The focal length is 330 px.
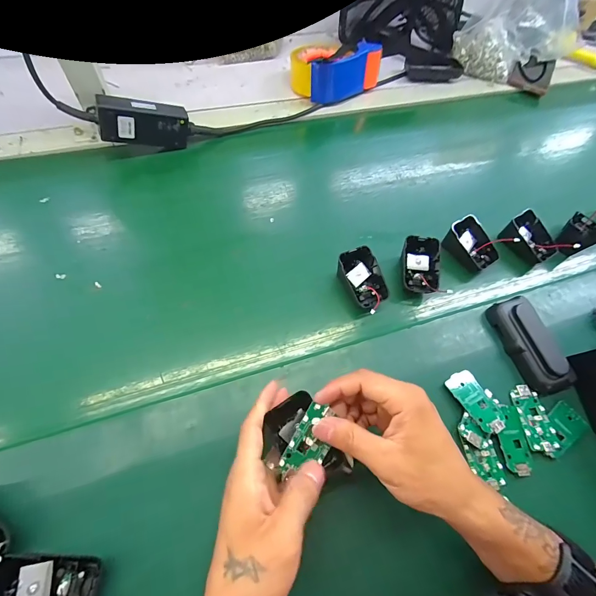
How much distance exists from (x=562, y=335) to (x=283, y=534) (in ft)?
1.26

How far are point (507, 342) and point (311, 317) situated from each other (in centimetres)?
28.5

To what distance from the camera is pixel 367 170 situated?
1.687 ft

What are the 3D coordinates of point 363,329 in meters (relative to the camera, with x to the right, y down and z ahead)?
(0.076, 0.036, 0.380)

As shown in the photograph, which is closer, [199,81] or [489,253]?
[489,253]

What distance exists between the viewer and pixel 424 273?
41.3 centimetres

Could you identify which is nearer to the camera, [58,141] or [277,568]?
[277,568]

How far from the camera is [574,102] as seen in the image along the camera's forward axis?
765 millimetres

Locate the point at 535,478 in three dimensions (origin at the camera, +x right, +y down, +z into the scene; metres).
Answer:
(0.229, 0.174, 0.316)

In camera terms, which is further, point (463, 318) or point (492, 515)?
point (463, 318)

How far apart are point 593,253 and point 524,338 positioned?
0.23 metres

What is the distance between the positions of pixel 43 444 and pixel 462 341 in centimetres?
43.8

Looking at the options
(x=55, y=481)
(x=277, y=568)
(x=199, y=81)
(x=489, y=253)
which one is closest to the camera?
(x=277, y=568)

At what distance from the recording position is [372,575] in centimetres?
28.5

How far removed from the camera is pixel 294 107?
1.877ft

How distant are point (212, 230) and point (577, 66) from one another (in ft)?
2.93

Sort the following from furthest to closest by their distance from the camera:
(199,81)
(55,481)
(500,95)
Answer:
(500,95) → (199,81) → (55,481)

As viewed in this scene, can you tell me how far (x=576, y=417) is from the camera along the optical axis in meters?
0.34

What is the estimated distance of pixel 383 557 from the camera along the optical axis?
290 millimetres

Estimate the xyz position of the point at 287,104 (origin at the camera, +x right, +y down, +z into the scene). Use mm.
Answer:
(-18, -338, 574)

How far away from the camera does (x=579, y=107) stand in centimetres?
76.5

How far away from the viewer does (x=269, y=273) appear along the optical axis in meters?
0.56

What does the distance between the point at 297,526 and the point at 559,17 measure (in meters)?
0.85
